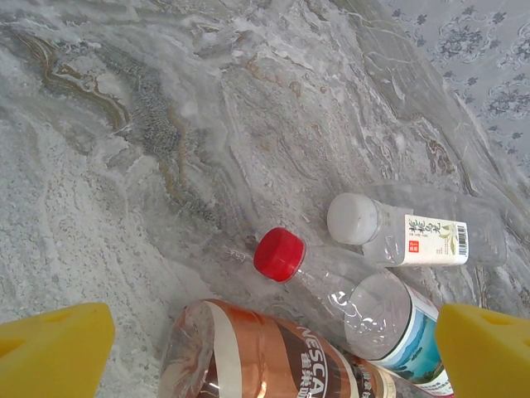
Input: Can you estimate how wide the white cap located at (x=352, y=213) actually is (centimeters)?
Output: 4.0 centimeters
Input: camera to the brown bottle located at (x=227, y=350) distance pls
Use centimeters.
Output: 14.7 centimeters
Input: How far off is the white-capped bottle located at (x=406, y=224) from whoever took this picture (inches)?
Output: 10.0 inches
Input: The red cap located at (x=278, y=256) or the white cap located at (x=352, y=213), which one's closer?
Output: the red cap
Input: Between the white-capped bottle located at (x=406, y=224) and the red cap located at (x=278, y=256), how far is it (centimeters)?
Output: 11.8 centimeters
